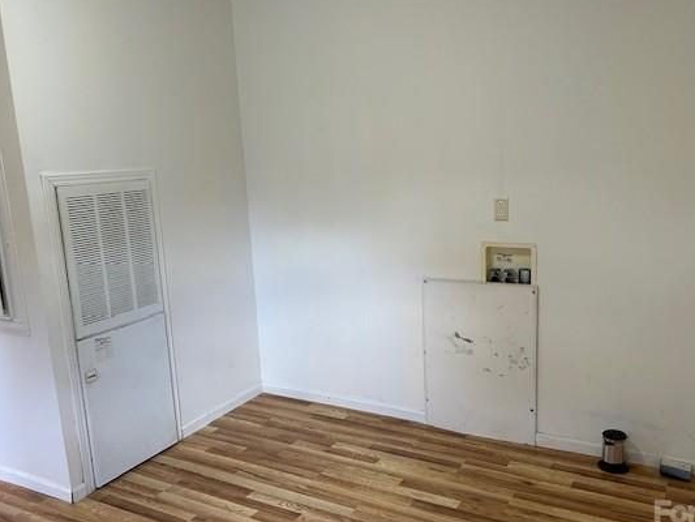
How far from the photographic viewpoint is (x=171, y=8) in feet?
10.9

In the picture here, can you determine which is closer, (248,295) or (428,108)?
(428,108)

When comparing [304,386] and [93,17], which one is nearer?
[93,17]

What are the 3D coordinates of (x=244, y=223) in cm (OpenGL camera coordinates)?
(-68, 25, -391)

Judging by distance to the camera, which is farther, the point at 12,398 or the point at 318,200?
the point at 318,200

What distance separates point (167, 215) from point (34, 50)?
1.04 metres

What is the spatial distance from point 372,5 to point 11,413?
2868 mm

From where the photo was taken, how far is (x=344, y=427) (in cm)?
355

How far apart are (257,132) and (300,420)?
6.04 ft

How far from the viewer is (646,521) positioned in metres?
2.47

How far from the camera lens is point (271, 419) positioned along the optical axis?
12.2ft

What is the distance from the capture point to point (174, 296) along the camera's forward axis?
3.41 meters

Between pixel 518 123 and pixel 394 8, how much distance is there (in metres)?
0.94

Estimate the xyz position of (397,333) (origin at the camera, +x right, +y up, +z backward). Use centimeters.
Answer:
(30, -44, -352)

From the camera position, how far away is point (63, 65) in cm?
279

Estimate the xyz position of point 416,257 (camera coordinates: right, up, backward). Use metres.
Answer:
(0.40, 0.02, -3.36)

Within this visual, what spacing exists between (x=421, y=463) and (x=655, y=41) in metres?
2.33

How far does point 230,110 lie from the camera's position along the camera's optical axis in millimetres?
3745

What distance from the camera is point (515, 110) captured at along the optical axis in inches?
116

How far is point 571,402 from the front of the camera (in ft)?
9.99

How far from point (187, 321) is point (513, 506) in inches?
81.1
